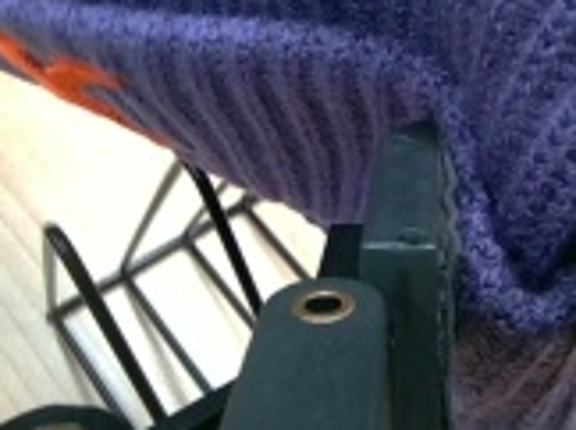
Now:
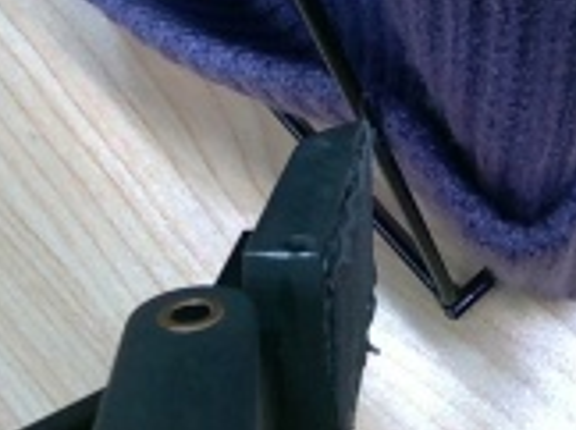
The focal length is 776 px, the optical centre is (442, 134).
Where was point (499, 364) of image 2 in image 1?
out of view
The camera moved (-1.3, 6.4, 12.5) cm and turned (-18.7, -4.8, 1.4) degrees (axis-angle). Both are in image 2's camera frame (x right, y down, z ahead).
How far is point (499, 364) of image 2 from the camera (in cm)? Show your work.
Same point in image 1: out of view, so can't triangulate
Estimated depth ≈ 17.1 cm
